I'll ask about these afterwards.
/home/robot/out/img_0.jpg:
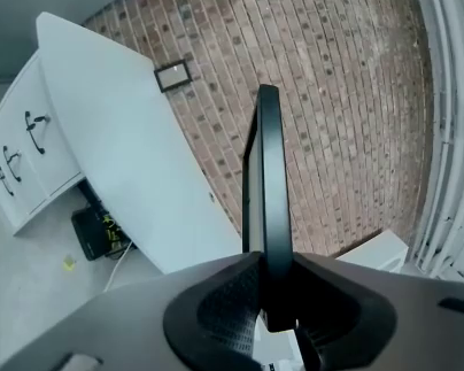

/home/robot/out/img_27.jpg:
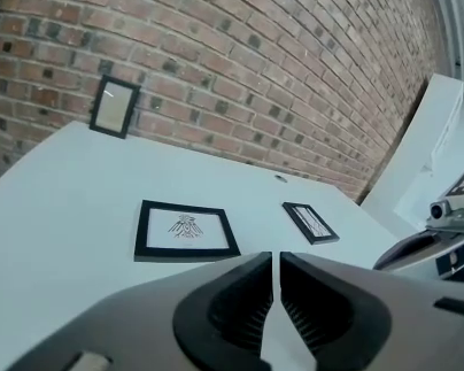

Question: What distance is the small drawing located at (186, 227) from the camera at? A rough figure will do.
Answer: 0.29 meters

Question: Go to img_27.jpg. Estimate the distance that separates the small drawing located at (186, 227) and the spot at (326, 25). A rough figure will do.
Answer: 0.79 meters

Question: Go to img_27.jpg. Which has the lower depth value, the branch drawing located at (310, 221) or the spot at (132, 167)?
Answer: the spot at (132, 167)

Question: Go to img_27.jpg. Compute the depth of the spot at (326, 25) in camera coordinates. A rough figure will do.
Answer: 0.43 meters

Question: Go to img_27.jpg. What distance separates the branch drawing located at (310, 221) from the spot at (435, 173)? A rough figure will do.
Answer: 2.07 meters

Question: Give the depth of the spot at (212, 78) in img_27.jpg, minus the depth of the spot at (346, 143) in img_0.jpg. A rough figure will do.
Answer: -0.39 meters

